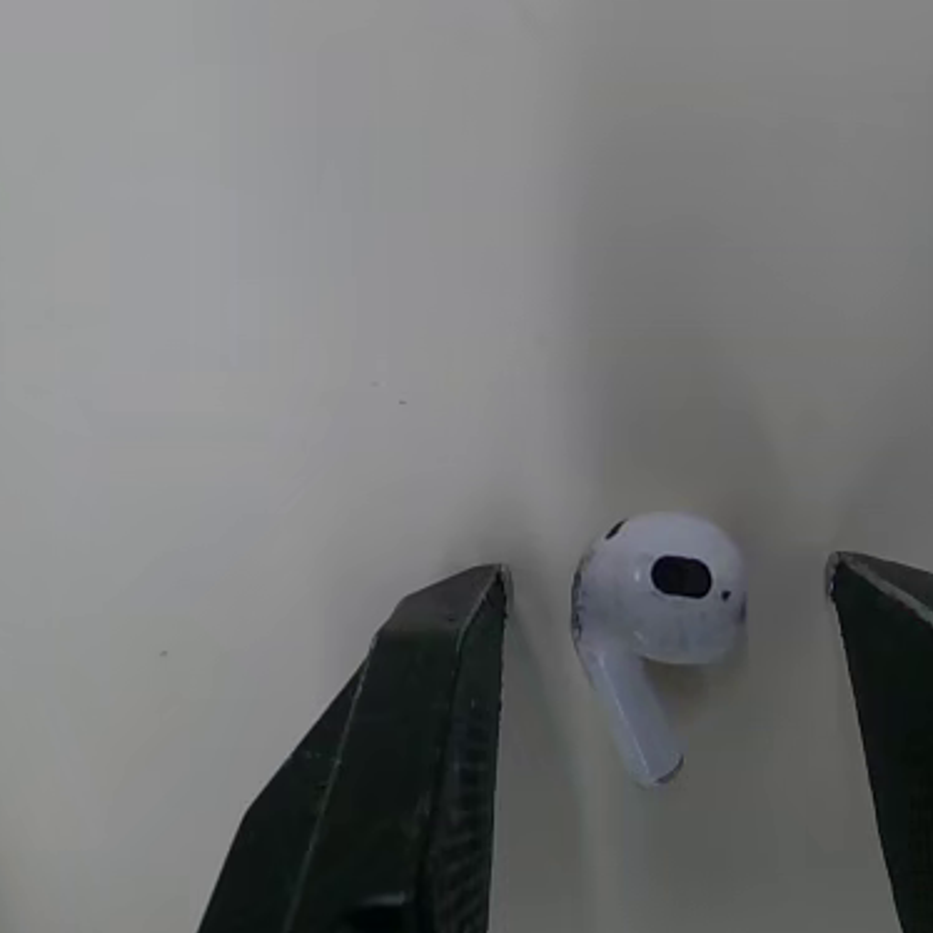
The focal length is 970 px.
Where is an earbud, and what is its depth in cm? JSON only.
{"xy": [657, 589], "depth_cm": 9.8}
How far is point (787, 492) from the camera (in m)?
0.10
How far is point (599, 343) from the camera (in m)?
0.10
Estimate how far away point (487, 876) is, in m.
0.08
